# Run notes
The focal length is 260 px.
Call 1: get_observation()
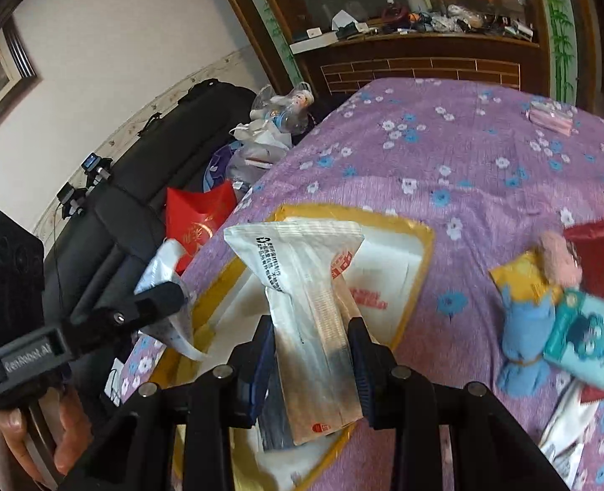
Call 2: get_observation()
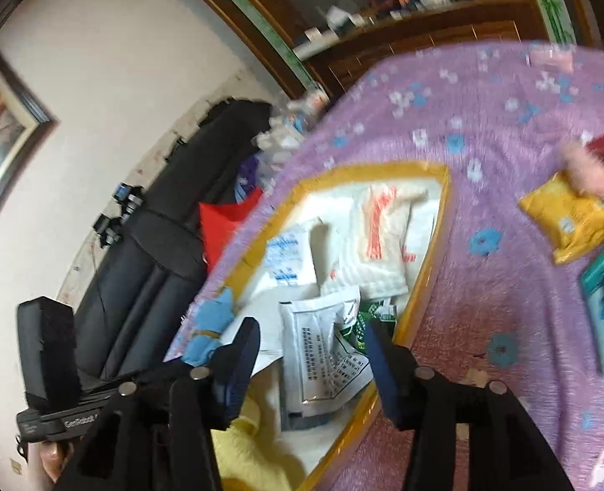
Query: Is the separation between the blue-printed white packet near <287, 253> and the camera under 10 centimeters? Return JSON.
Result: {"answer": false}
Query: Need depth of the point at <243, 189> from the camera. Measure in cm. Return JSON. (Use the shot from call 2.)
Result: {"answer_cm": 111.6}
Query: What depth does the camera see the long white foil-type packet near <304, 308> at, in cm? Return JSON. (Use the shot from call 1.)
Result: {"answer_cm": 10.6}
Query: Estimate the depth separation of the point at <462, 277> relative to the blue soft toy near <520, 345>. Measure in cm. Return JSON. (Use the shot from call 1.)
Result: {"answer_cm": 8.6}
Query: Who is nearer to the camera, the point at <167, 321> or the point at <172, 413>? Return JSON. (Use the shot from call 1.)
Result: {"answer": "point at <172, 413>"}
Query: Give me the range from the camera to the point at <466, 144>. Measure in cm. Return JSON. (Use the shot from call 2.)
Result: {"answer_cm": 20.8}
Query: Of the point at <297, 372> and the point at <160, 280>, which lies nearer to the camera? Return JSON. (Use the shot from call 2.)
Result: {"answer": "point at <297, 372>"}
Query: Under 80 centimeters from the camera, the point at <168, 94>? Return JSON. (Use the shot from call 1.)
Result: {"answer": false}
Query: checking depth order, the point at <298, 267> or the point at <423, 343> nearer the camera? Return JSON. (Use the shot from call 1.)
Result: {"answer": "point at <298, 267>"}
